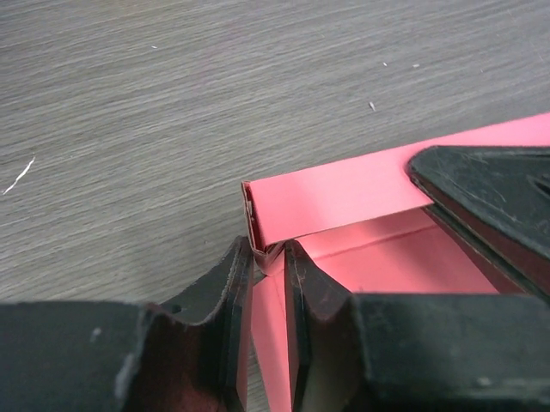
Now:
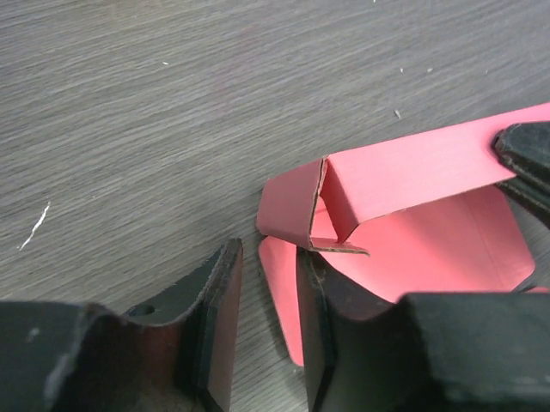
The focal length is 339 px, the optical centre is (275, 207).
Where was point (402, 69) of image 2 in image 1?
[386, 63]
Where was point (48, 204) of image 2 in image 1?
[33, 159]
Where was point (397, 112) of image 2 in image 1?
[372, 104]
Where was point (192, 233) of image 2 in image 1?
[149, 197]
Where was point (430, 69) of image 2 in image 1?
[416, 65]
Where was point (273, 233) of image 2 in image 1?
moved
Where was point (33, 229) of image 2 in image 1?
[17, 178]
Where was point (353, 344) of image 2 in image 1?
on the gripper
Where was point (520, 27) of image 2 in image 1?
[530, 26]
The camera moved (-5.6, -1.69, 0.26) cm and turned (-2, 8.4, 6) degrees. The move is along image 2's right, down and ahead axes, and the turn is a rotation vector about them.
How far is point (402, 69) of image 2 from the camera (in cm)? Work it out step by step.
Match in image 1: (386, 63)
Lens distortion: small
Without the rotation = (386, 63) rotated by (2, -8.4, -6) degrees = (319, 46)
Shift in x = 319 - 402 = -83 px
Pixels from centre = 319 - 275 = 44 px
Depth = (focal length × move right - pixels from centre × move ahead) / shift = (339 × (-5.6) - 44 × 0.26) / (-83) = (-1898.4 - 11.44) / (-83) = -1909.84 / (-83) = 23.0 cm
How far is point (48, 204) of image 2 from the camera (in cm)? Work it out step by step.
Match in image 1: (33, 159)
Lens distortion: small
Without the rotation = (33, 159) rotated by (2, -8.4, -6) degrees = (-58, 172)
Shift in x = -58 - 48 = -106 px
Pixels from centre = -58 - 275 = -333 px
Depth = (focal length × move right - pixels from centre × move ahead) / shift = (339 × (-5.6) - (-333) × 0.26) / (-106) = (-1898.4 - (-86.58)) / (-106) = -1811.82 / (-106) = 17.1 cm
